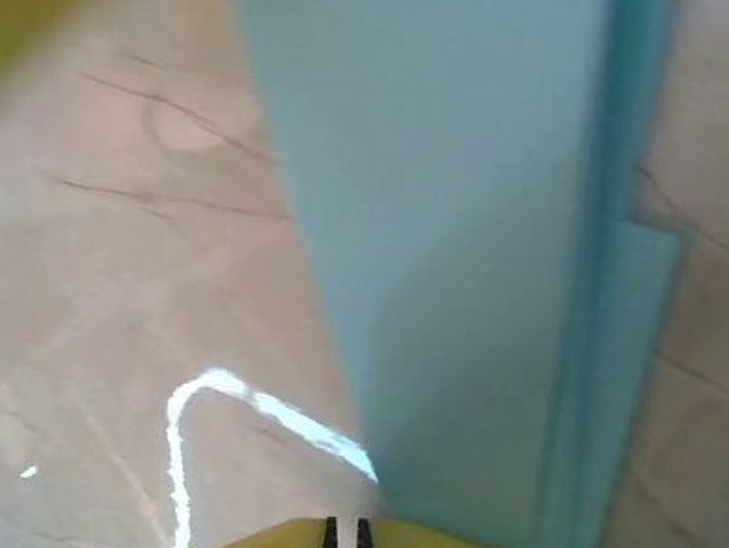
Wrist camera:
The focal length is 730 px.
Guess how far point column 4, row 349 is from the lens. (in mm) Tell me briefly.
About 149 mm from the camera.

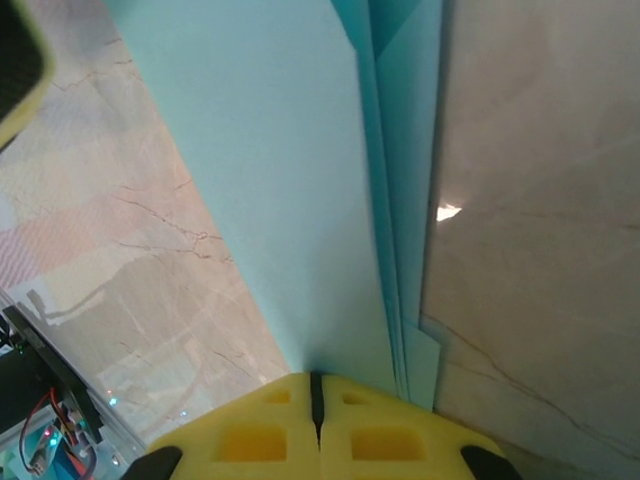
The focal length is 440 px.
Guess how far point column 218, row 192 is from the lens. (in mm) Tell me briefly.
About 88 mm from the camera.

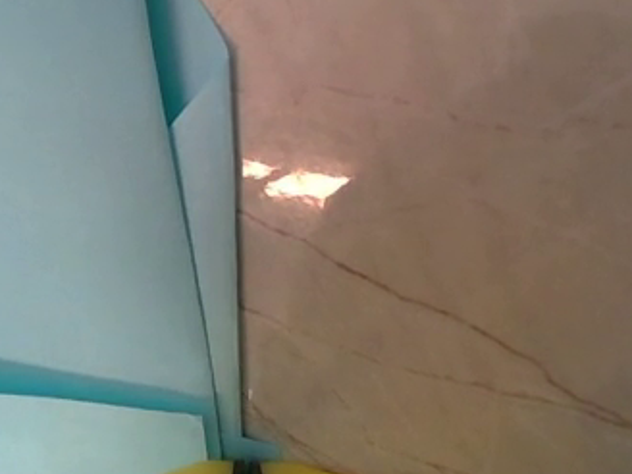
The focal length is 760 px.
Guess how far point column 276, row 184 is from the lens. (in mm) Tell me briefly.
About 72 mm from the camera.

